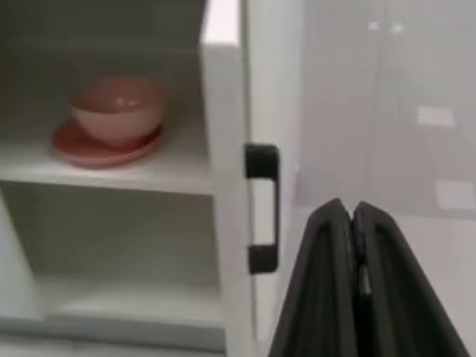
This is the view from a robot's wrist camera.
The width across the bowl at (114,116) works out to 0.123 meters.
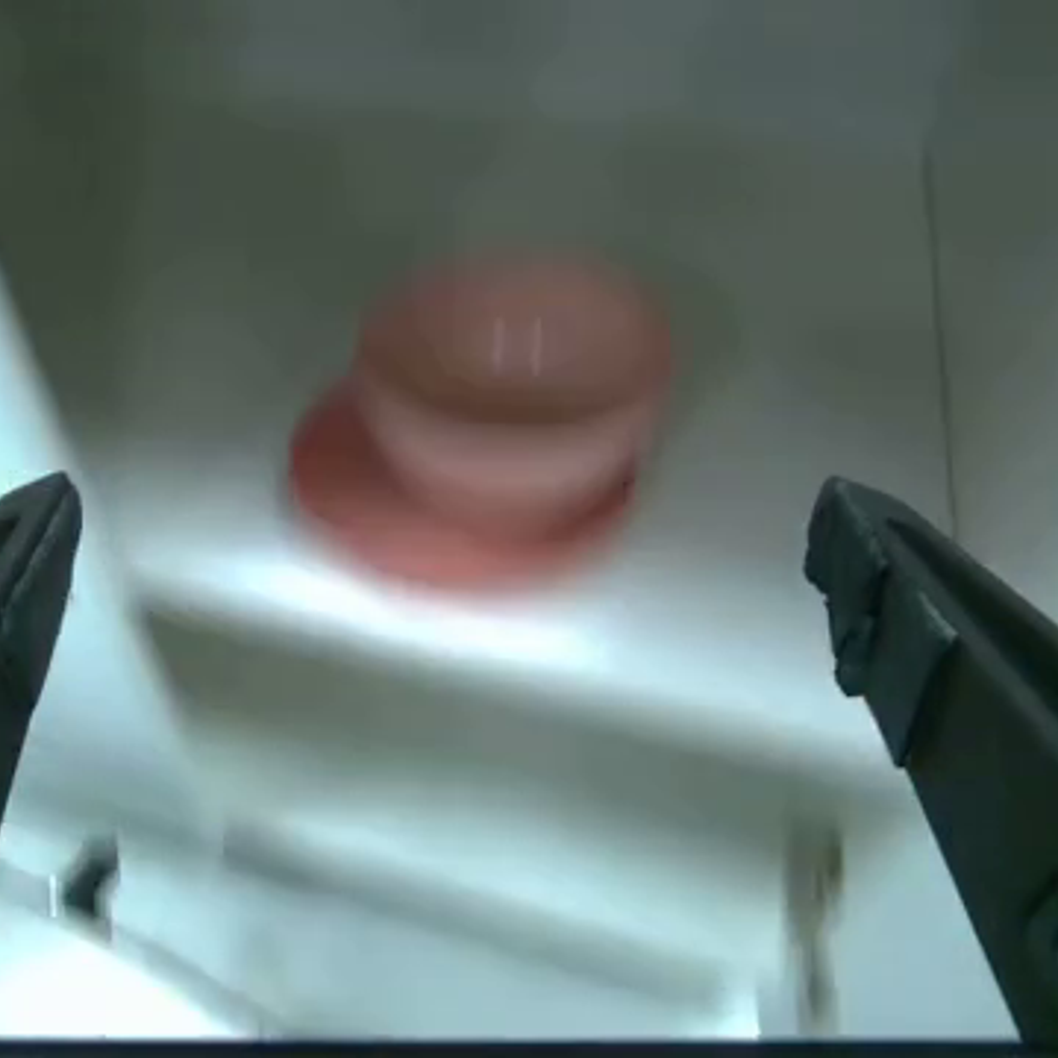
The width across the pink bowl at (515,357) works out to 0.123 meters.
